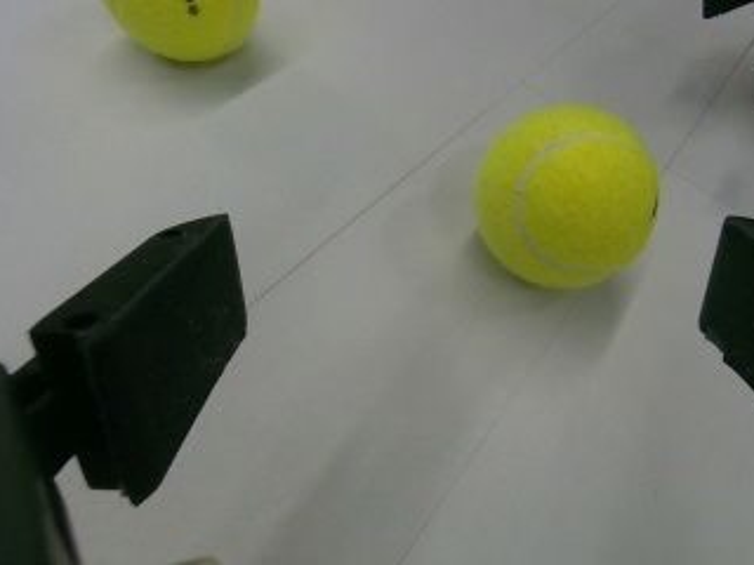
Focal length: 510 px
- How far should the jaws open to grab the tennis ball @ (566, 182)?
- around 6.2 centimetres
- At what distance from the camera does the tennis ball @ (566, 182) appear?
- around 16.1 centimetres
